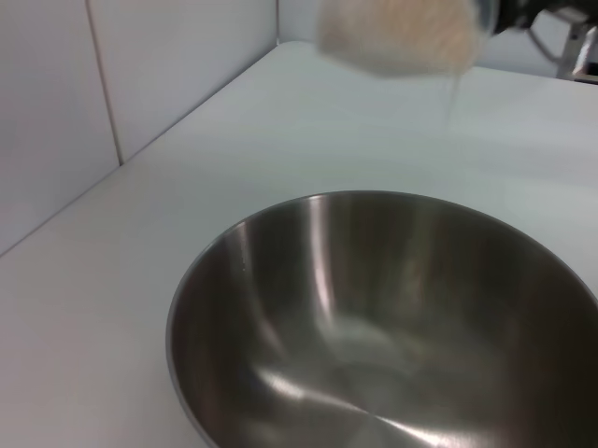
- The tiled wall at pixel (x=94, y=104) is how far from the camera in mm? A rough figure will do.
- About 520 mm
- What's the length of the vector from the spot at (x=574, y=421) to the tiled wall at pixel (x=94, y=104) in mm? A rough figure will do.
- About 447 mm
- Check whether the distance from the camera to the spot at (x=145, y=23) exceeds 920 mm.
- No
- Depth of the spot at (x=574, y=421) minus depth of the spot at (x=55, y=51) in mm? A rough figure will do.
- About -173 mm
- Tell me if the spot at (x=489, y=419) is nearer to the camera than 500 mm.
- Yes
